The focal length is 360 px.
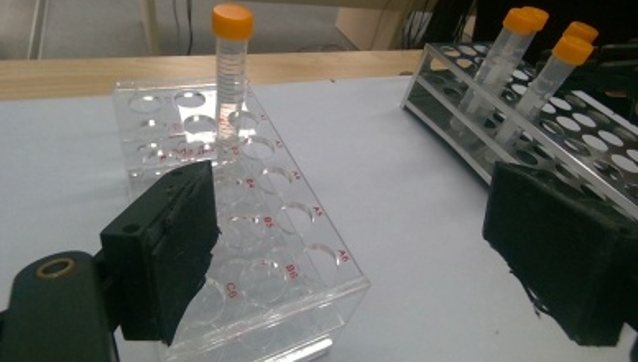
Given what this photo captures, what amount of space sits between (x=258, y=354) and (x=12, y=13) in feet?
7.084

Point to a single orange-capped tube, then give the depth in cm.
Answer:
(231,60), 18.7 cm

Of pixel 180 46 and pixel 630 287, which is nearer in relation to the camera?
pixel 630 287

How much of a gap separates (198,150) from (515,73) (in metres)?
0.297

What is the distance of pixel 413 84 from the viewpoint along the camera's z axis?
0.361 meters

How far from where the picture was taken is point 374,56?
513 millimetres

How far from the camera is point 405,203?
0.285m

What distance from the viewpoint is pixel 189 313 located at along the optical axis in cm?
12.1

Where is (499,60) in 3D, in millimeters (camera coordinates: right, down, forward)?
(145, -98, 288)

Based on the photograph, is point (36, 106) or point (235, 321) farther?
point (36, 106)

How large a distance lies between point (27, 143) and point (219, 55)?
0.166 m

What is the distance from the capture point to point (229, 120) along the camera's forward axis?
0.197m

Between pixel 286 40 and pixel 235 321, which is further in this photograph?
pixel 286 40

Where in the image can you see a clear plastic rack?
(295, 250)

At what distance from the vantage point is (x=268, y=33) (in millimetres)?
2023

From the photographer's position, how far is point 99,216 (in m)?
0.217

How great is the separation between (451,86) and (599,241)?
311 millimetres

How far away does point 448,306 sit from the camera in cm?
22.7

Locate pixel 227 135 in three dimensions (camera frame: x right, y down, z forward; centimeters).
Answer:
(-4.9, -2.4, 18.9)
